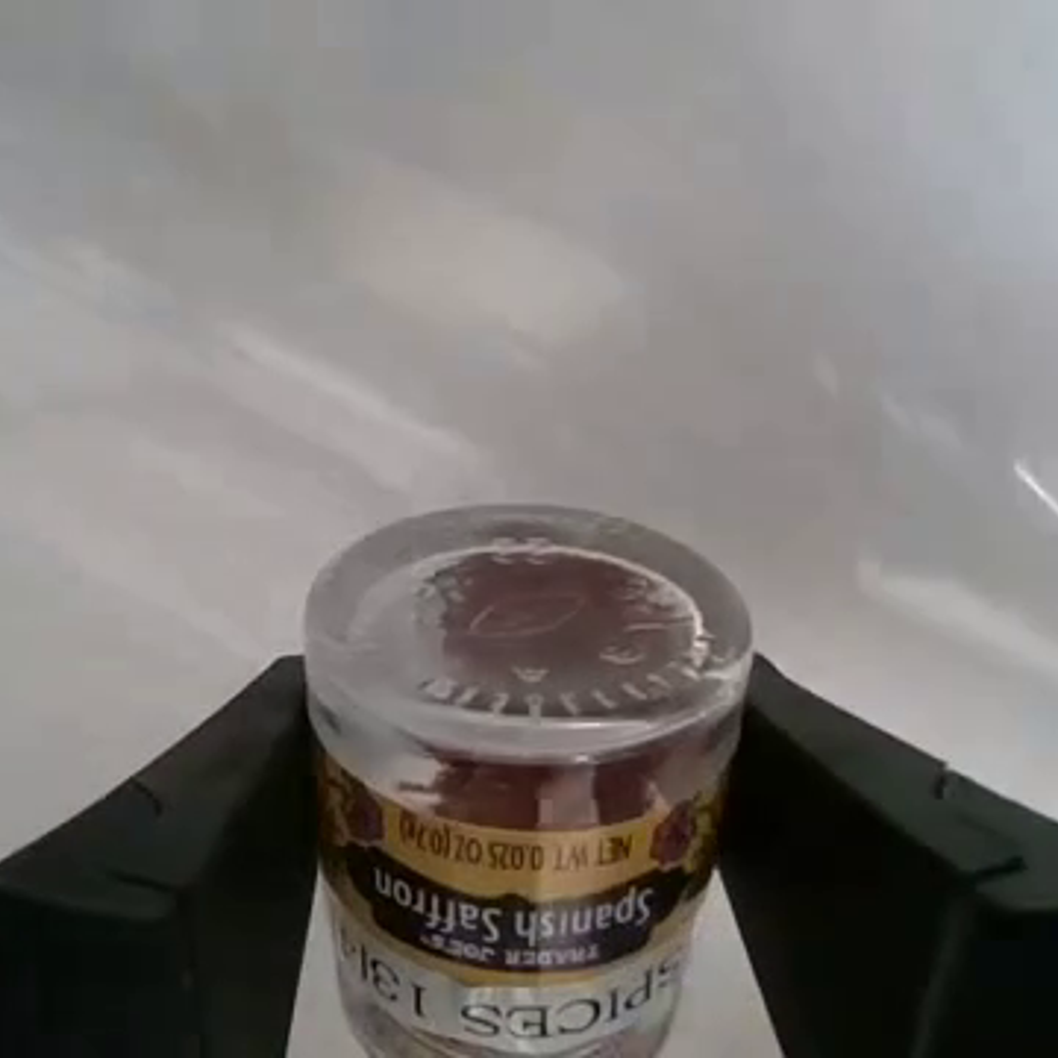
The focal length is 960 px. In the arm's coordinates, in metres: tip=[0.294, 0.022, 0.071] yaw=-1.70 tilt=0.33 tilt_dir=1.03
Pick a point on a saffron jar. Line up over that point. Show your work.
Saffron jar: pixel (521, 771)
Spot straight below the gripper: (518, 695)
Offset right in the picture ≈ 0.007 m
Offset up in the picture ≈ 0.009 m (measured parallel to the ground, though from here the point appears below the landing spot)
Picture right, in the arm's axes = (cos(yaw), sin(yaw)) = (cos(-1.70), sin(-1.70)) = (-0.129, -0.992)
Picture up, in the arm's axes = (-sin(yaw), cos(yaw)) = (0.992, -0.129)
Move = offset right * picture right + offset up * picture up = 0.007 * (-0.129, -0.992) + 0.009 * (0.992, -0.129) = (0.008, -0.008) m
Goal = tip + move = (0.294, 0.022) + (0.008, -0.008) = (0.302, 0.014) m
Length of the move = sqrt(0.008^2 + (-0.008)^2) = 0.011 m
Lined up before the move (within 0.02 m)? 0.011 < 0.02, so yes
